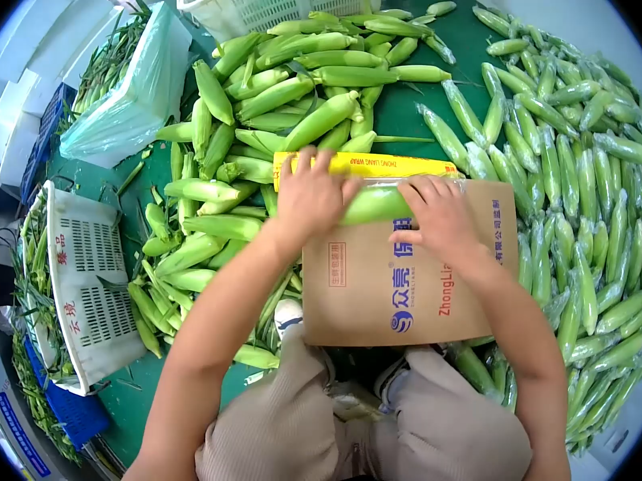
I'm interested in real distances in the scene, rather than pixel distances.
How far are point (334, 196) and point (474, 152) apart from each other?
1.544ft

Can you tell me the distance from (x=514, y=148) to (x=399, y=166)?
40.6 cm

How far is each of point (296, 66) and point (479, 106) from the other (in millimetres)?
594

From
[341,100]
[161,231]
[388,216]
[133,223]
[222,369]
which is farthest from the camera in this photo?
[133,223]

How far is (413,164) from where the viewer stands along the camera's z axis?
498 mm

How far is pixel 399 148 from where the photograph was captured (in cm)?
61.9

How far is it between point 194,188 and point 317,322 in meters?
0.408

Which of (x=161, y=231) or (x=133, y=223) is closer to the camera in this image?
(x=161, y=231)

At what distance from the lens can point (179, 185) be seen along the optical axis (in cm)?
53.5

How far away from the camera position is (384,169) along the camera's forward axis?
48.1cm

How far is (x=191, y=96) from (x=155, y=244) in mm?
583

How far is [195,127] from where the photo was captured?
1.671ft

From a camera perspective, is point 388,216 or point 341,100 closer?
point 388,216

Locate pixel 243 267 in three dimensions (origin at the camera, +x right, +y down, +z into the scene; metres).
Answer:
(-0.091, 0.032, 0.281)

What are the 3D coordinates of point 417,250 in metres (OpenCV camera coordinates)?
(0.167, 0.018, 0.406)

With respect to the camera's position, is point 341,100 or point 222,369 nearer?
point 222,369

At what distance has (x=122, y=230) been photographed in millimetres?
718

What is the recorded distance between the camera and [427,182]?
13.01 inches

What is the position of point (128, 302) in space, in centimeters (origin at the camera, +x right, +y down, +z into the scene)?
(-68.4, 22.0, 65.9)

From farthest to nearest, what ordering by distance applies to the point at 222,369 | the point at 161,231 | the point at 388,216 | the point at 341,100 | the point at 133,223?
the point at 133,223
the point at 161,231
the point at 341,100
the point at 388,216
the point at 222,369

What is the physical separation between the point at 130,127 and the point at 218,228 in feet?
1.675

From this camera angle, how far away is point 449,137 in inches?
22.04

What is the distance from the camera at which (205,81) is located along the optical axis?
0.496 meters
